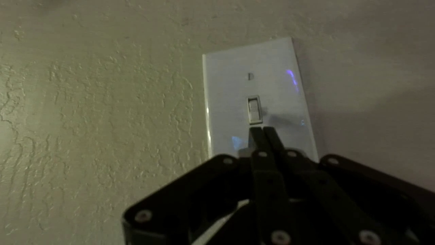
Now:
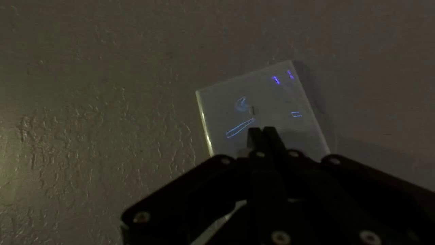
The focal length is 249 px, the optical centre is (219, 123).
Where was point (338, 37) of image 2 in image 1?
[337, 21]
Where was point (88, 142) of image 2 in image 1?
[104, 88]
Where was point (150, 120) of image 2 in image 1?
[159, 75]
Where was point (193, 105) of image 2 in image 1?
[198, 67]
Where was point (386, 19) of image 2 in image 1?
[385, 10]
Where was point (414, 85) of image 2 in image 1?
[397, 71]
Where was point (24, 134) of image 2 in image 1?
[53, 75]
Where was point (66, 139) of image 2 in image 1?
[87, 83]
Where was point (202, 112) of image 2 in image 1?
[204, 73]
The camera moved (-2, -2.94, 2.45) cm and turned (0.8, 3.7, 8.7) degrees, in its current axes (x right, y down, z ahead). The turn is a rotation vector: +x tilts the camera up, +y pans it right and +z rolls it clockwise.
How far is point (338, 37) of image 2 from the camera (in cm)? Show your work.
In image 1: (337, 21)
Lens distortion: small
With the camera's turn undone = (337, 21) rotated by (-0.8, -3.7, -8.7) degrees = (302, 13)
Disparity in x = 302 − 338 = -36 px
Pixels from centre = 302 − 219 = 83 px
Depth = (focal length × move right − pixels from centre × move ahead) / disparity = (249 × (-2) − 83 × 2.45) / (-36) = (-498 − 203.35) / (-36) = -701.35 / (-36) = 19.5 cm
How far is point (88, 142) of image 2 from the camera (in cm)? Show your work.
In image 1: (104, 88)
Lens distortion: small
With the camera's turn undone = (104, 88) rotated by (-0.8, -3.7, -8.7) degrees = (80, 110)
Disparity in y = 110 − 142 = -32 px
Pixels from centre = 110 − 123 = -13 px
Depth = (focal length × move down − pixels from centre × move ahead) / disparity = (249 × (-2.94) − (-13) × 2.45) / (-32) = (-732.06 − (-31.85)) / (-32) = -700.21 / (-32) = 21.9 cm
